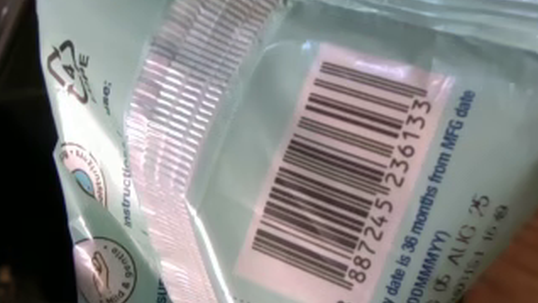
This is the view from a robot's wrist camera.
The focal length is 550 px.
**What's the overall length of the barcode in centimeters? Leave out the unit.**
3.0

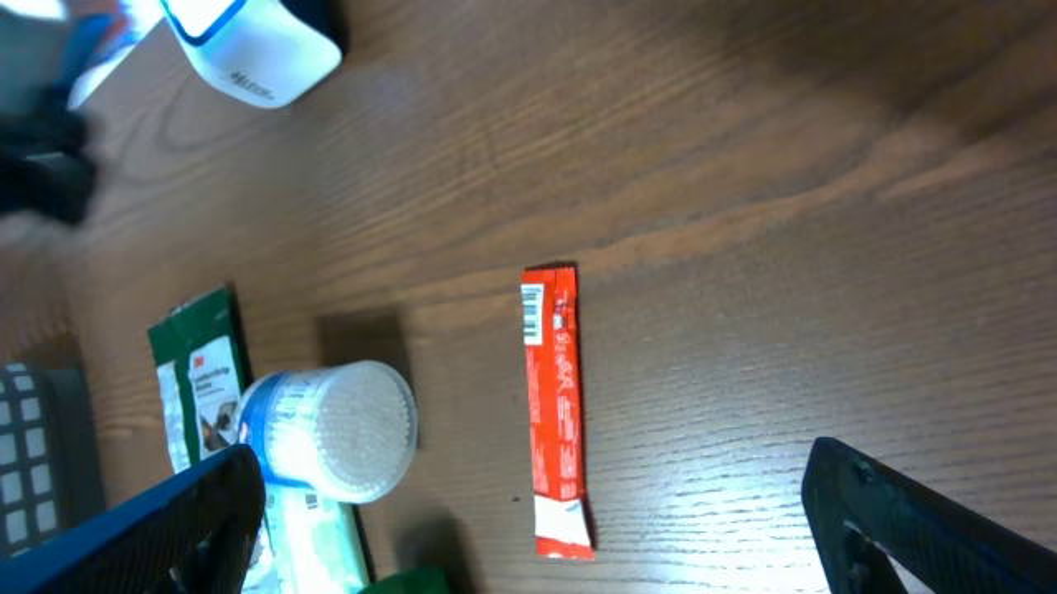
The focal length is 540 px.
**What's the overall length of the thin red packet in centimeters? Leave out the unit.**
15.7

